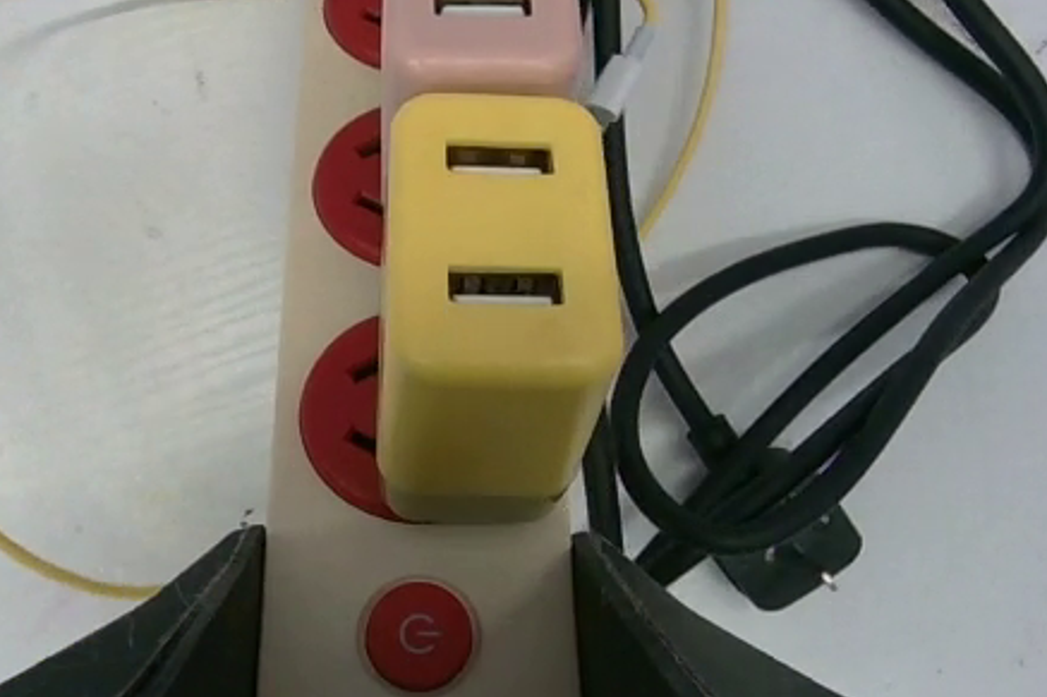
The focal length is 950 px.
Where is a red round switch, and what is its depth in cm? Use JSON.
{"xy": [418, 621], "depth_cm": 13.3}
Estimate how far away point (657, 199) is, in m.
0.262
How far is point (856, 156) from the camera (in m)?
0.267
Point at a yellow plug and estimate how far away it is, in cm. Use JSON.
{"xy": [501, 314], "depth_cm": 10.6}
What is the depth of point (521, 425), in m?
0.113
